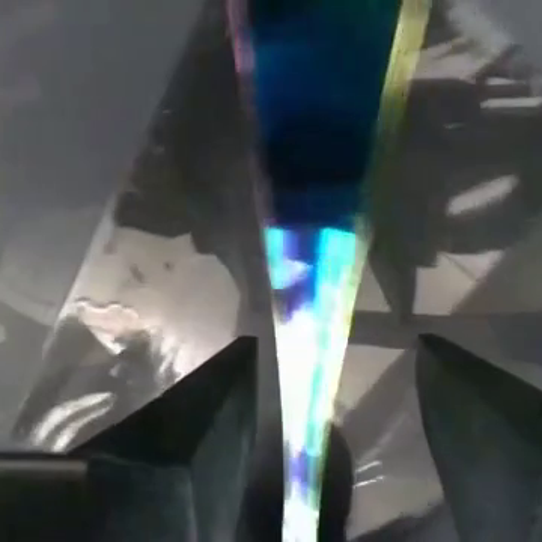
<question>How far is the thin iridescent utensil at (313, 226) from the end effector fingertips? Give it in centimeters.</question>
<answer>3.0</answer>
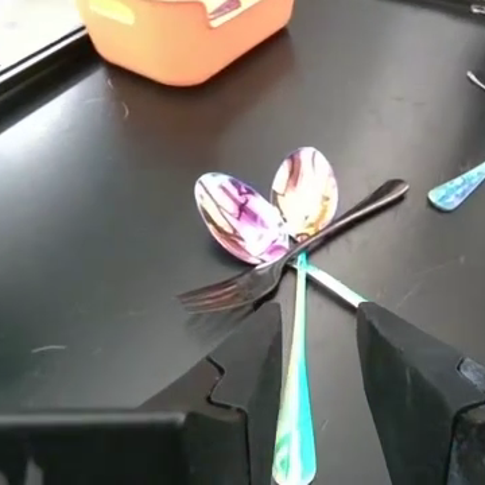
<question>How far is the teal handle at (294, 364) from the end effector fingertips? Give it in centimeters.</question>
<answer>11.7</answer>
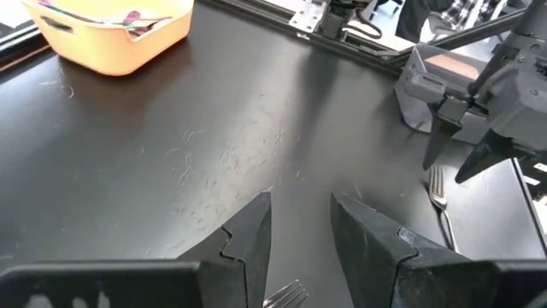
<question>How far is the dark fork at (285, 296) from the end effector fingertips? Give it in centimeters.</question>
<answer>17.9</answer>
